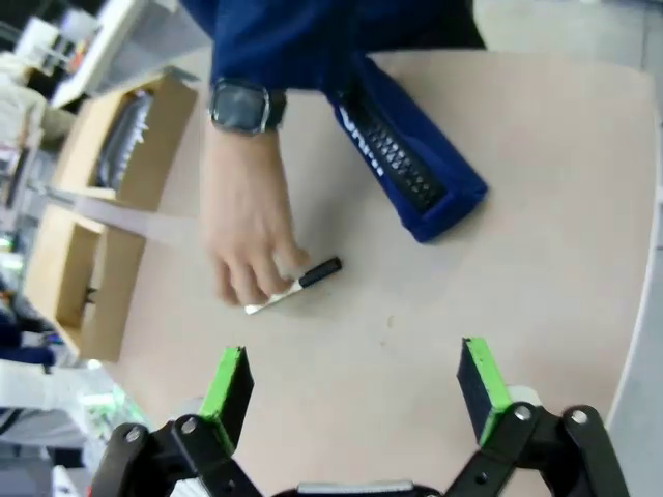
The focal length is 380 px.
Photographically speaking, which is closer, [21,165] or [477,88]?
[477,88]

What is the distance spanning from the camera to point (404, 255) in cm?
36.4

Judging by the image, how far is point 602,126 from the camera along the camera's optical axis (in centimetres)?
27.8

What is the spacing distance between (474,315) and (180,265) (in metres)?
0.431

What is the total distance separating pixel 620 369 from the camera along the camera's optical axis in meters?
0.236

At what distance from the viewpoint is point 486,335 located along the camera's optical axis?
30.5cm

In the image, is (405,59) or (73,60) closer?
(405,59)

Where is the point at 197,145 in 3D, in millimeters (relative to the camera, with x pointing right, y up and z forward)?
(-228, 189, 599)

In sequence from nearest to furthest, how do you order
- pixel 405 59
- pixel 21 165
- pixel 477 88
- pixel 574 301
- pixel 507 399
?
pixel 507 399
pixel 574 301
pixel 477 88
pixel 405 59
pixel 21 165

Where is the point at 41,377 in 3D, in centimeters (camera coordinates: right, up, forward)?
(-69.4, -29.0, 68.4)

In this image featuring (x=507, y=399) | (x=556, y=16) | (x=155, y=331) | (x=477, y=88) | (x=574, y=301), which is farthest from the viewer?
(x=556, y=16)

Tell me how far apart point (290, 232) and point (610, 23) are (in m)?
1.679

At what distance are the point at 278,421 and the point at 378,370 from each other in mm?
141

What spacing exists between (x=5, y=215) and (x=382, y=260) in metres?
2.391

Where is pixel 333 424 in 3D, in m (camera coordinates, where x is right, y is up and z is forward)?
(0.002, -0.172, 0.364)

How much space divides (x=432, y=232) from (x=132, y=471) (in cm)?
28.9

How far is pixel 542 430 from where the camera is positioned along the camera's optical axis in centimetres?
8.6

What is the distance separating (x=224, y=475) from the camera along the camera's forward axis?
0.082 metres

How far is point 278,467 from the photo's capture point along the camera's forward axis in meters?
0.388

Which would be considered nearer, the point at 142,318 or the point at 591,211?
the point at 591,211

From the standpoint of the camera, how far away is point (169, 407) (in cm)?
50.6

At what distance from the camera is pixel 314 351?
1.295 feet

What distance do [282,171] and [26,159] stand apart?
2.225 meters
